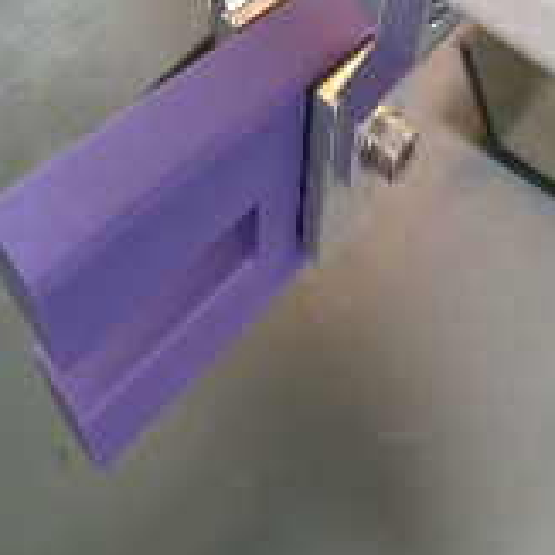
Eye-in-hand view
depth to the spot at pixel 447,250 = 23 centimeters
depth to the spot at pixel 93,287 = 10 centimeters
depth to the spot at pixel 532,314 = 21 centimeters
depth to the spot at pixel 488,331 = 21 centimeters
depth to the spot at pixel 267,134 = 12 centimeters
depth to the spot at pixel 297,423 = 19 centimeters
